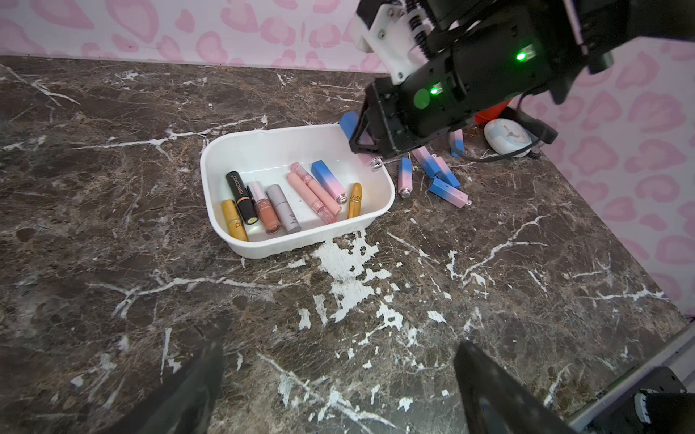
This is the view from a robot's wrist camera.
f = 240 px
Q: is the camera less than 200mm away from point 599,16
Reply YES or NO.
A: YES
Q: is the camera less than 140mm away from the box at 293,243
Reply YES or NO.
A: NO
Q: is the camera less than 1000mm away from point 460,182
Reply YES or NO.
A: YES
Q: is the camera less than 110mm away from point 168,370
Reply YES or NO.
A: NO
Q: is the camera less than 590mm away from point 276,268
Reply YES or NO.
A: YES
